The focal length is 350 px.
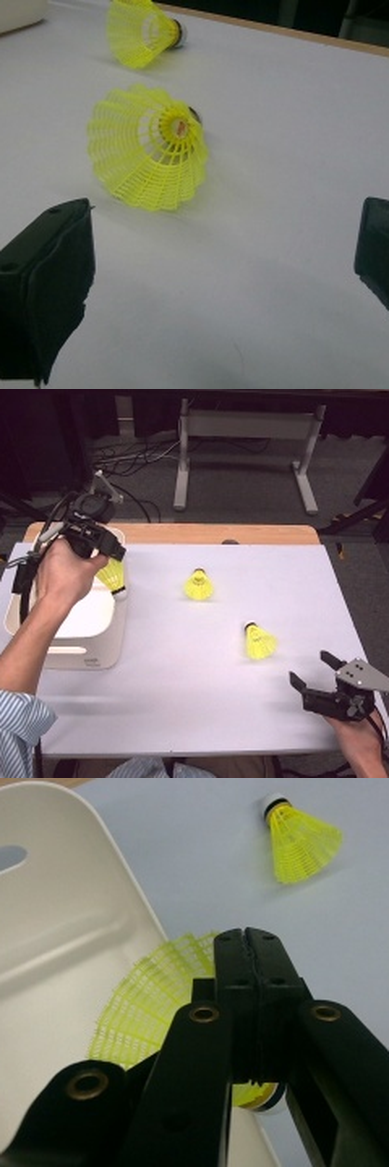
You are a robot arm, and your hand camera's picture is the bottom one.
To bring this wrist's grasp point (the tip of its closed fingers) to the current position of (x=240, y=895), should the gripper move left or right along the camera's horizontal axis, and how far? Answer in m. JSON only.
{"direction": "right", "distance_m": 0.031}

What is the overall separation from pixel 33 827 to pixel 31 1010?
0.15 metres

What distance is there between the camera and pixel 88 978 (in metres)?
0.30

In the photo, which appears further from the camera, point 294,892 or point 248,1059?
point 294,892

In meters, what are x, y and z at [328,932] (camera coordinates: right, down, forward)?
(0.127, -0.038, 0.325)

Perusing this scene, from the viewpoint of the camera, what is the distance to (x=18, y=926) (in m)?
0.29

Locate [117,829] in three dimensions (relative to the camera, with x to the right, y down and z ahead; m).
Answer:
(-0.071, -0.134, 0.333)

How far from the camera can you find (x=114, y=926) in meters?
0.31

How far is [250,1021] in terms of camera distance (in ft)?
0.29

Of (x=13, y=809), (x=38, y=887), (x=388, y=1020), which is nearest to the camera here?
(x=13, y=809)

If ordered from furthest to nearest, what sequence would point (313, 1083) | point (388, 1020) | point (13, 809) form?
point (388, 1020) → point (13, 809) → point (313, 1083)

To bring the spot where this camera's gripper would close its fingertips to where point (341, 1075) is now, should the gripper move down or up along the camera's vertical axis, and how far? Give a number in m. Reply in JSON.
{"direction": "down", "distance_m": 0.022}

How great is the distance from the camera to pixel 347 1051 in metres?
0.07

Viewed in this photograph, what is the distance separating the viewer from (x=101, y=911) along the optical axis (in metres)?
0.31

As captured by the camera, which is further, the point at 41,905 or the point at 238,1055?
the point at 41,905

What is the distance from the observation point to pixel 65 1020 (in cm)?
30.0

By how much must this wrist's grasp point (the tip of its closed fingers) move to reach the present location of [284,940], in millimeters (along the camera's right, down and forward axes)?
(72, -25, 215)

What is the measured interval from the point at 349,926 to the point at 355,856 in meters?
0.07

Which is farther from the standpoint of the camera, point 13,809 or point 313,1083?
point 13,809

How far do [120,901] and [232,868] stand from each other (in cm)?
10.9

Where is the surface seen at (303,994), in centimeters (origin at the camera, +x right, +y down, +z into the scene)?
(2.8, 0.6, 8.7)

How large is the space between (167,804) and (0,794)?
19.1cm

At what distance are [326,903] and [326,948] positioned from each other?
1.76 inches

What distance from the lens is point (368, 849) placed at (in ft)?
1.11

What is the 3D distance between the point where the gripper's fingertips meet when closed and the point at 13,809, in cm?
15.4

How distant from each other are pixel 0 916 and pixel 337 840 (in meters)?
0.28

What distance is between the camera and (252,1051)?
90 millimetres
